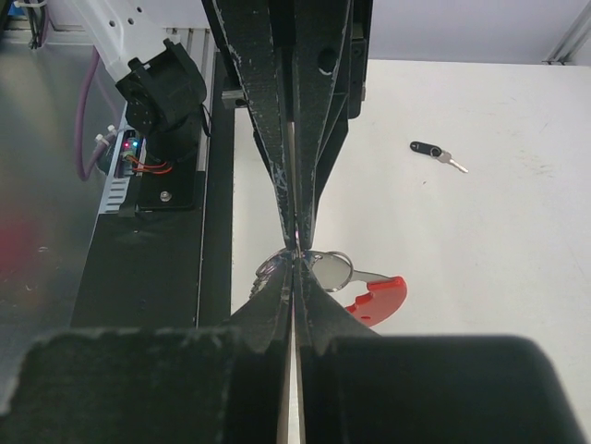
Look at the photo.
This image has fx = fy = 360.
**distance camera the point at (368, 127)**
It's 571 millimeters away.

**How far is the point at (433, 24) from me, looking through this camera?**
Looks like 702 millimeters.

**How far off is the point at (408, 203) from whoever took this picture?**
496 millimeters from the camera.

**I'd like the distance from the camera to the point at (390, 116).**
588 millimeters, roughly.

**I want to know how far the point at (358, 30) is from the camera.**
It's 158 millimeters away.

